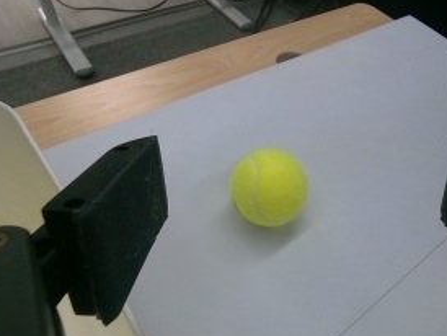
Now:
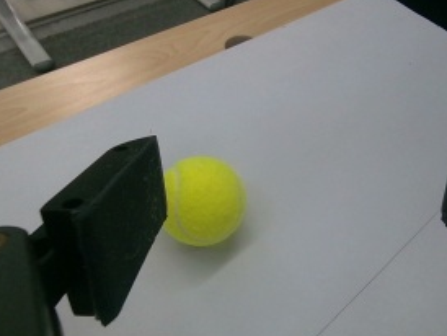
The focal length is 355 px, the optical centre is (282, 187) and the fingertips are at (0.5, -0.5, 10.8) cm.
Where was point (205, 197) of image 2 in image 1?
[279, 182]
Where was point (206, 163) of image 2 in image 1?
[279, 154]
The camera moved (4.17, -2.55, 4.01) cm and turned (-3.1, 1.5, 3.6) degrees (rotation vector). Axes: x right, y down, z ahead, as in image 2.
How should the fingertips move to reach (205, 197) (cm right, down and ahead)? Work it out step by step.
Match in image 1: (279, 182)
Lens distortion: small
Corrected for the turn = (279, 182) rotated by (3.1, -1.5, -3.6) degrees = (269, 163)
Disparity in x = 269 − 205 = 64 px
Pixels from centre = 269 − 282 = -13 px
Depth = (focal length × move right − pixels from centre × move ahead) / disparity = (355 × 4.17 − (-13) × 4.01) / 64 = (1480.35 − (-52.13)) / 64 = 1532.48 / 64 = 23.9 cm
Right of the camera = (x − centre x) × depth / focal length = (205 − 282) × 23.9 / 355 = -5.2 cm
Down from the camera = (y − centre y) × depth / focal length = (197 − 187) × 23.9 / 355 = 0.7 cm
Offset = (right, down, depth) − fingertips = (-5.2, 0.7, 23.9) − (0.5, -0.5, 10.8) = (-5.7, 1.2, 13.1) cm
Between the fingers? no
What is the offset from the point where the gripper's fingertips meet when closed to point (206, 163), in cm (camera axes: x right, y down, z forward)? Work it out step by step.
Match in image 1: (279, 154)
Lens distortion: small
Corrected for the turn = (279, 154) rotated by (3.1, -1.5, -3.6) degrees = (267, 135)
Disparity in x = 267 − 206 = 61 px
Pixels from centre = 267 − 282 = -15 px
Depth = (focal length × move right − pixels from centre × move ahead) / disparity = (355 × 4.17 − (-15) × 4.01) / 61 = (1480.35 − (-60.15)) / 61 = 1540.5 / 61 = 25.3 cm
Right of the camera = (x − centre x) × depth / focal length = (206 − 282) × 25.3 / 355 = -5.4 cm
Down from the camera = (y − centre y) × depth / focal length = (163 − 187) × 25.3 / 355 = -1.7 cm
Offset = (right, down, depth) − fingertips = (-5.4, -1.7, 25.3) − (0.5, -0.5, 10.8) = (-5.9, -1.2, 14.5) cm
Between the fingers? no
